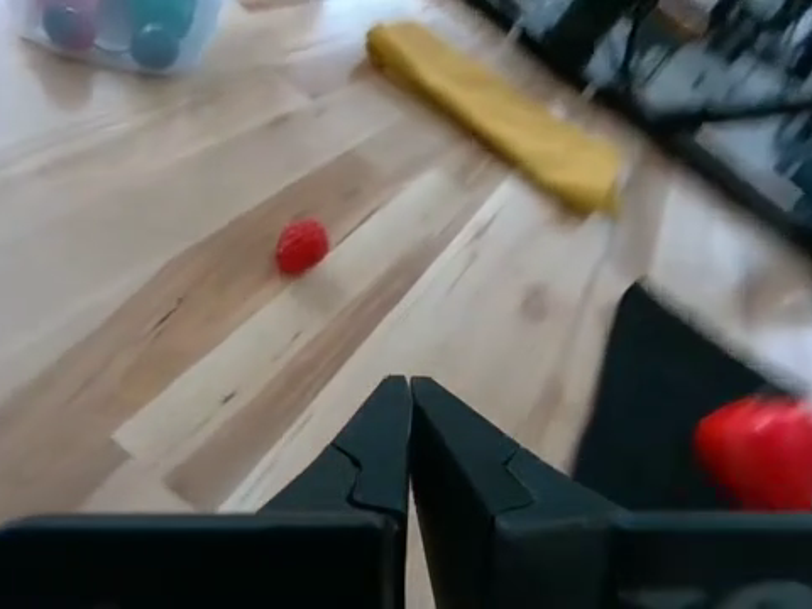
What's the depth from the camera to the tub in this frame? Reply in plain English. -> The camera sees the tub at a depth of 0.281 metres.
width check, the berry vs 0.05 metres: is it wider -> No.
